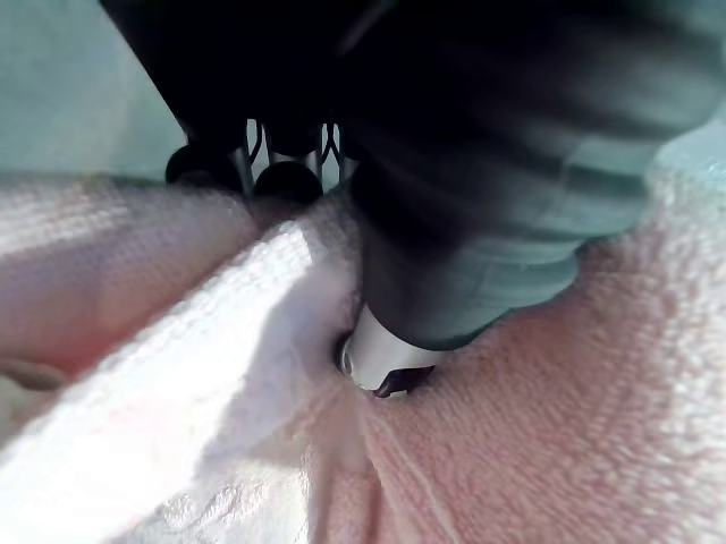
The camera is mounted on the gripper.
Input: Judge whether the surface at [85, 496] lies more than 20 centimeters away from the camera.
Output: No.
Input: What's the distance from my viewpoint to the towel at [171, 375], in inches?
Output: 3.8
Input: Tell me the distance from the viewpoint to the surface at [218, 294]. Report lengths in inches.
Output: 3.6
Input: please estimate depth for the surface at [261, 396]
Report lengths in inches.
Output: 4.4
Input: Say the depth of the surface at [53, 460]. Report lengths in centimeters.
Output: 8.7
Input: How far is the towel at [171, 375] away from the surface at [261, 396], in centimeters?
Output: 2.8
